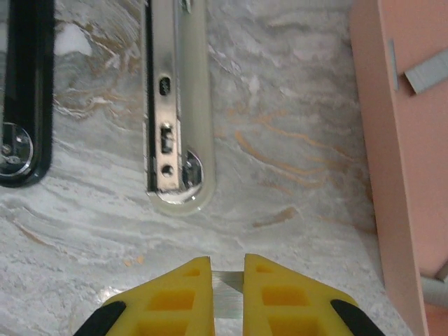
Q1. If this photo were rotated a quarter turn clockwise, would the short staple strip end up below or above the black stapler at (24, 91)?
A1. below

Q2. The gripper is over the short staple strip and must go to the black stapler at (24, 91). Which way across the image should it move, right or left?
A2. left

Q3. With 12 o'clock as straight ahead, which is closer to the direction of the pink tray at (400, 154) for a viewer in front of the camera looking back at it: 9 o'clock or 3 o'clock?
A3. 9 o'clock

Q4. A gripper starting at the camera moves straight at a fixed speed. Which of the black stapler at (24, 91) or the short staple strip takes more time to reach?
A4. the black stapler

